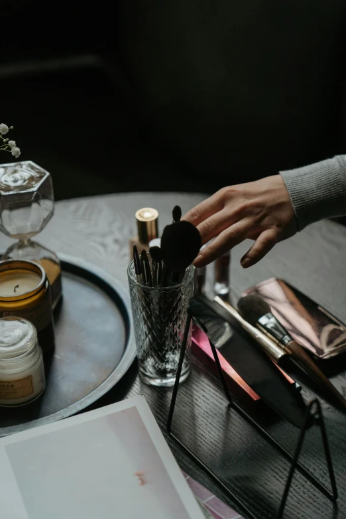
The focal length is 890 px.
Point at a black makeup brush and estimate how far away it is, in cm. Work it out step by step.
Location: (179, 246)
Opposite edges: (174, 272), (184, 221)
Size in pixels = √((184 − 174)² + (272 − 221)²) = 52 px
Real size ≈ 5.2 cm
Depth = focal length × real size / size in pixels = 890 × 5.2 / 52 = 89.0 cm
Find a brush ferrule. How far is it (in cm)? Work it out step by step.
Location: (274, 329)
Opposite edges: (262, 315), (287, 343)
Size in pixels = √((287 − 262)² + (343 − 315)²) = 38 px
Real size ≈ 4.4 cm
Depth = focal length × real size / size in pixels = 890 × 4.4 / 38 = 103.1 cm
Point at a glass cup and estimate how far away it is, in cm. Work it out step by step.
Location: (160, 327)
Opposite edges: (132, 261), (162, 384)
Size in pixels = √((162 − 132)² + (384 − 261)²) = 127 px
Real size ≈ 14.3 cm
Depth = focal length × real size / size in pixels = 890 × 14.3 / 127 = 100.2 cm
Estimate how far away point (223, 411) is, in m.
1.00
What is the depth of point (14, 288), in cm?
103.4
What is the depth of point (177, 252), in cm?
89.0
